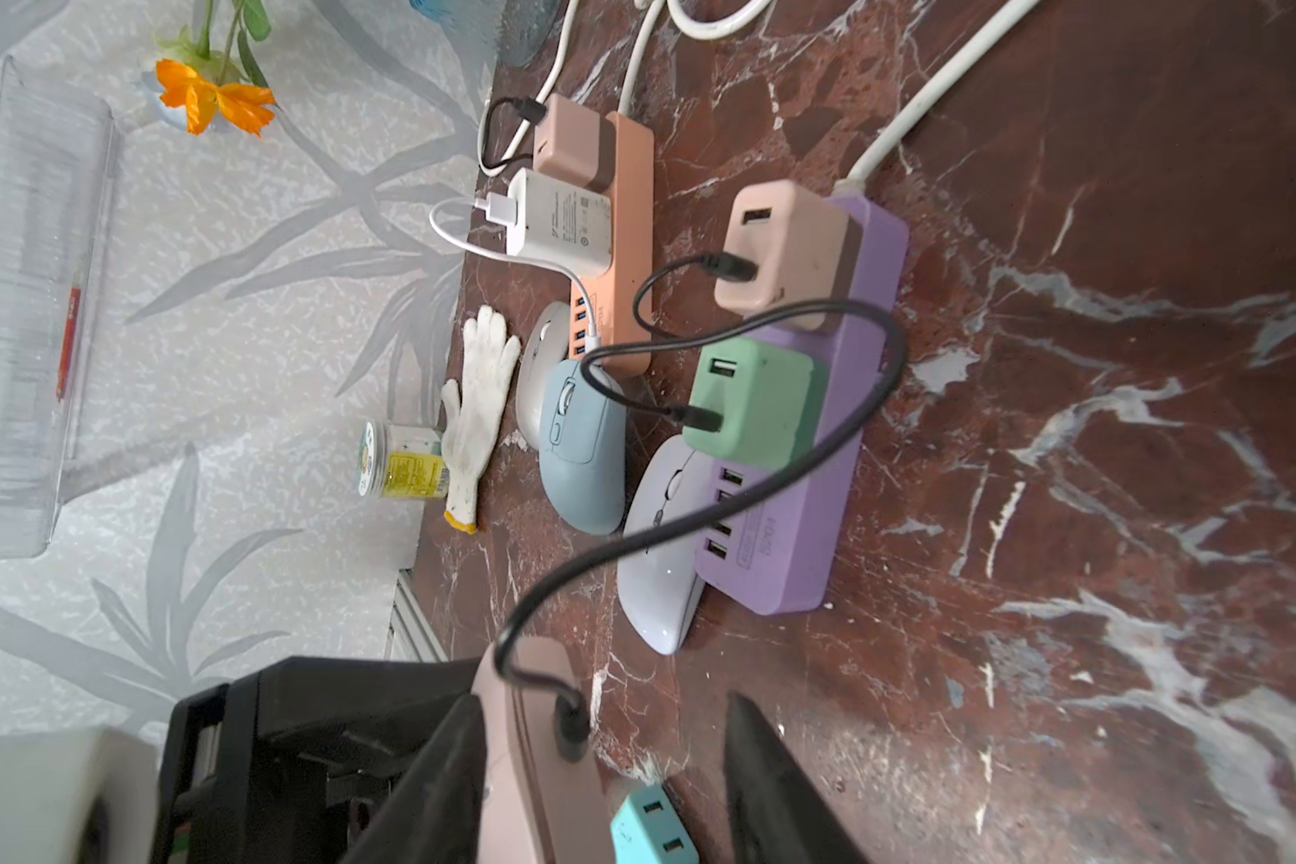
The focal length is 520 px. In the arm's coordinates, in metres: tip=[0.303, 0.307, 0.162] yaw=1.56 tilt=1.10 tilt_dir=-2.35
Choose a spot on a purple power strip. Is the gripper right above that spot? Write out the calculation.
Purple power strip: pixel (798, 529)
Going straight down, the gripper lands at: (963, 635)
Gap right in the picture ≈ -0.041 m
Gap up in the picture ≈ 0.034 m
Picture right, in the arm's axes = (cos(yaw), sin(yaw)) = (cos(1.56), sin(1.56)) = (0.011, 1.000)
Picture up, in the arm's axes = (-sin(yaw), cos(yaw)) = (-1.000, 0.011)
Move = gap right × picture right + gap up × picture up = -0.041 × (0.011, 1.000) + 0.034 × (-1.000, 0.011) = (-0.034, -0.041) m
Goal = tip + move = (0.303, 0.307) + (-0.034, -0.041) = (0.269, 0.266) m
Distance to move = √((-0.034)² + (-0.041)²) = 0.053 m
Lined up (within 0.02 m)? 0.053 ≥ 0.02, so no
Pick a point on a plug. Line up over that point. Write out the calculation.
Plug: pixel (574, 729)
Going straight down, the gripper lands at: (963, 635)
Gap right in the picture ≈ -0.021 m
Gap up in the picture ≈ -0.008 m
Picture right, in the arm's axes = (cos(yaw), sin(yaw)) = (cos(1.56), sin(1.56)) = (0.011, 1.000)
Picture up, in the arm's axes = (-sin(yaw), cos(yaw)) = (-1.000, 0.011)
Move = gap right × picture right + gap up × picture up = -0.021 × (0.011, 1.000) + (-0.008) × (-1.000, 0.011) = (0.008, -0.021) m
Goal = tip + move = (0.303, 0.307) + (0.008, -0.021) = (0.311, 0.286) m
Distance to move = √(0.008² + (-0.021)²) = 0.022 m
Lined up before moving (within 0.02 m)? 0.022 ≥ 0.02, so no
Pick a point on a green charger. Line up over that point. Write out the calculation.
Green charger: pixel (750, 411)
Going straight down, the gripper lands at: (963, 635)
Gap right in the picture ≈ -0.027 m
Gap up in the picture ≈ 0.070 m
Picture right, in the arm's axes = (cos(yaw), sin(yaw)) = (cos(1.56), sin(1.56)) = (0.011, 1.000)
Picture up, in the arm's axes = (-sin(yaw), cos(yaw)) = (-1.000, 0.011)
Move = gap right × picture right + gap up × picture up = -0.027 × (0.011, 1.000) + 0.070 × (-1.000, 0.011) = (-0.070, -0.026) m
Goal = tip + move = (0.303, 0.307) + (-0.070, -0.026) = (0.233, 0.281) m
Distance to move = √((-0.070)² + (-0.026)²) = 0.075 m
Lined up before moving (within 0.02 m)? 0.075 ≥ 0.02, so no
